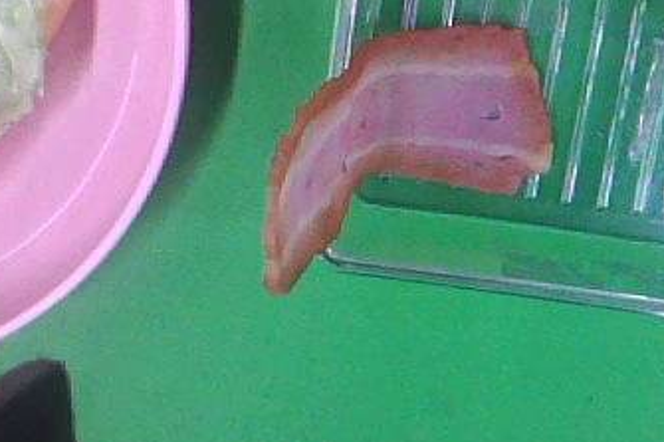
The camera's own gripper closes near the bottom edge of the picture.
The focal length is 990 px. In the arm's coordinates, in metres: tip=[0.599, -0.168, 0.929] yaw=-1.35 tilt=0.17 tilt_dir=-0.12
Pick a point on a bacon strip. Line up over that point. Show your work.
Bacon strip: at (433, 104)
Going straight down, the gripper lands at: (402, 174)
Offset right in the image ~ 0.009 m
Offset up in the image ~ 0.021 m
Image right, in the arm's axes = (cos(yaw), sin(yaw)) = (cos(-1.35), sin(-1.35)) = (0.219, -0.976)
Image up, in the arm's axes = (-sin(yaw), cos(yaw)) = (0.976, 0.219)
Move = offset right * image right + offset up * image up = 0.009 * (0.219, -0.976) + 0.021 * (0.976, 0.219) = (0.022, -0.004) m
Goal = tip + move = (0.599, -0.168) + (0.022, -0.004) = (0.621, -0.172) m
Length of the move = sqrt(0.022**2 + (-0.004)**2) = 0.022 m
Lined up before moving (within 0.02 m)? 0.022 >= 0.02, so no
